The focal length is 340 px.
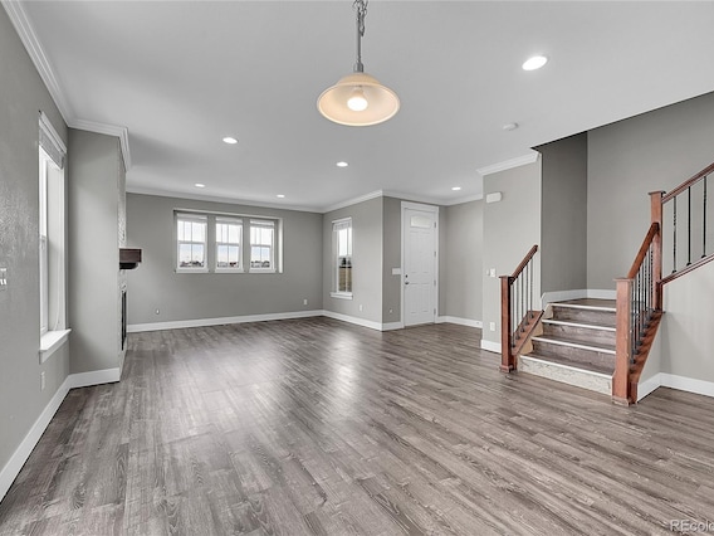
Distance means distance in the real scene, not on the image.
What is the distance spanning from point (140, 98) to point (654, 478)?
15.5 feet

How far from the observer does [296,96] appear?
2.95 metres

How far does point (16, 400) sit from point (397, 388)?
9.80 feet

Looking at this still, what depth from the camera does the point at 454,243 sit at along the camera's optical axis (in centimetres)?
764

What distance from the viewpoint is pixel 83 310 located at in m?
3.44

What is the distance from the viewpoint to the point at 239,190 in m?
6.62

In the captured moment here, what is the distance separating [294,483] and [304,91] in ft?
9.55

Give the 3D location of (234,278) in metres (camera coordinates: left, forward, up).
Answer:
(2.76, 7.50, -0.24)

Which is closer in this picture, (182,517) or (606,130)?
(182,517)

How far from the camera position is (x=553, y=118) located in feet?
11.4

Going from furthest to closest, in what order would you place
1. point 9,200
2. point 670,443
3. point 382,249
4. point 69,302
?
point 382,249 > point 69,302 > point 670,443 > point 9,200

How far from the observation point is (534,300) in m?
4.66

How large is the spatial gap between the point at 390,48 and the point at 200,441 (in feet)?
10.1

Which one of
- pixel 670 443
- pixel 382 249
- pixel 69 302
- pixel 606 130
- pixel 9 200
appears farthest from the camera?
pixel 382 249

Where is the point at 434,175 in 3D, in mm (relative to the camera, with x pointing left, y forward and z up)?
(-1261, 5579, 1517)

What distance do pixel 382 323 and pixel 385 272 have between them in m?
1.03

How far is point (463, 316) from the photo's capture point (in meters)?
7.44

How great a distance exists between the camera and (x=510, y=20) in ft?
6.78

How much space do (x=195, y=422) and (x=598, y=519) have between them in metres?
2.73

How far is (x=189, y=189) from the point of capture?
21.4 ft

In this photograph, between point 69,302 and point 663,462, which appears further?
point 69,302

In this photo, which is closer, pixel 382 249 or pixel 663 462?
pixel 663 462

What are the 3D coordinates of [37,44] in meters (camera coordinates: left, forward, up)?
(2.16, 2.23, 1.51)
